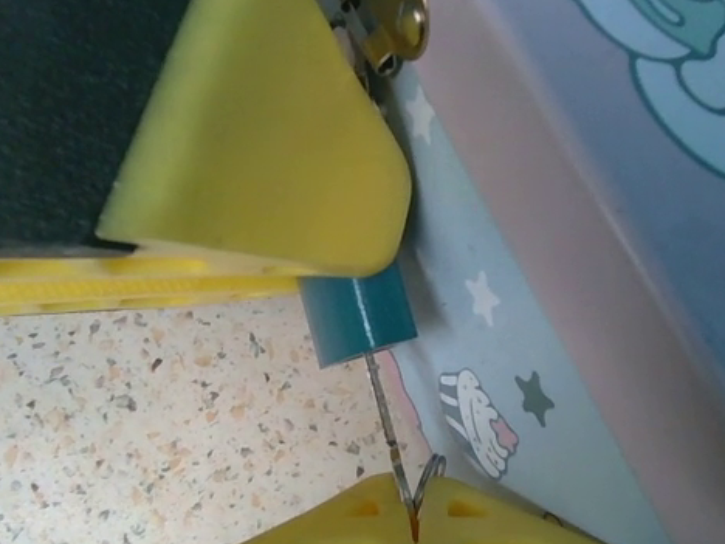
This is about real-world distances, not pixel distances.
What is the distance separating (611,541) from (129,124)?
0.067 meters

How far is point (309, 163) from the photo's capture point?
0.068 meters

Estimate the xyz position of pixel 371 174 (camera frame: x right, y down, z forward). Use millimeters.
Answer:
(1, -12, 76)

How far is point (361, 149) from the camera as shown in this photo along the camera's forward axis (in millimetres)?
74

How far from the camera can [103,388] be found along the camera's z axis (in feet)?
0.523

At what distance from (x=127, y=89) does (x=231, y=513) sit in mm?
119

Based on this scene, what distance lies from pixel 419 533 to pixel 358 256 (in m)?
0.035

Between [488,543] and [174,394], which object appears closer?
[488,543]

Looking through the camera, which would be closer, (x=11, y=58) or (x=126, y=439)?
(x=11, y=58)

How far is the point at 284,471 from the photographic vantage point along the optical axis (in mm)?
149

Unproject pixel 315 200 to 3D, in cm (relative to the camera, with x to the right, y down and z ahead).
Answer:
(-0.5, -0.8, 6.9)

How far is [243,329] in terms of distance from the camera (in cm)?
16.2

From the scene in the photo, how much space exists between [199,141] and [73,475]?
0.420 ft

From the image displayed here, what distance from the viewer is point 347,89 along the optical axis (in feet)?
0.235

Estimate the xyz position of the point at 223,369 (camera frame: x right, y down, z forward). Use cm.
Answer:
(-3.5, 2.5, 15.9)

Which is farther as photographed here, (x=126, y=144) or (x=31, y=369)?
(x=31, y=369)

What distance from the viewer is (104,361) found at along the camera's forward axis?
0.531 ft

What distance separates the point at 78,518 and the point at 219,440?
0.123 ft

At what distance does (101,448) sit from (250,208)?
0.388ft

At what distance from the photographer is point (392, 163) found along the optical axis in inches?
3.11

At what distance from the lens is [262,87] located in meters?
0.061
